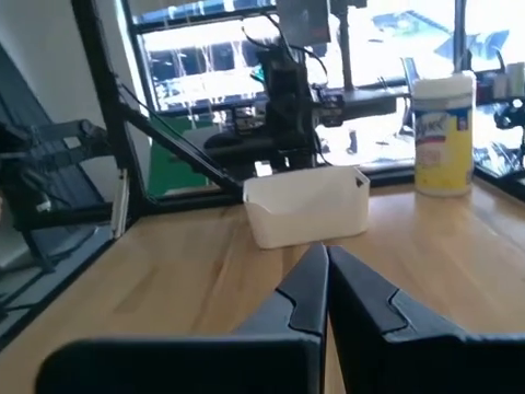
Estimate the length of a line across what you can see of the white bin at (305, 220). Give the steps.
Actual span ~ 18.5 cm
Edges: (248, 215), (369, 195)
Span in pixels = sqrt((369 - 248)**2 + (215 - 195)**2) = 123 px
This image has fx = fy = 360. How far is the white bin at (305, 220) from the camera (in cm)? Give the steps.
Distance from the camera = focal length * actual span / span in pixels = 360 * 18.5 / 123 = 54.1 cm
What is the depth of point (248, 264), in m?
0.515
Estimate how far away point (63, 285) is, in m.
0.519
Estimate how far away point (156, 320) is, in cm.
41.4
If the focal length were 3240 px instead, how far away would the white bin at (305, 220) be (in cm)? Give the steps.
Distance from the camera = focal length * actual span / span in pixels = 3240 * 18.5 / 123 = 487.3 cm
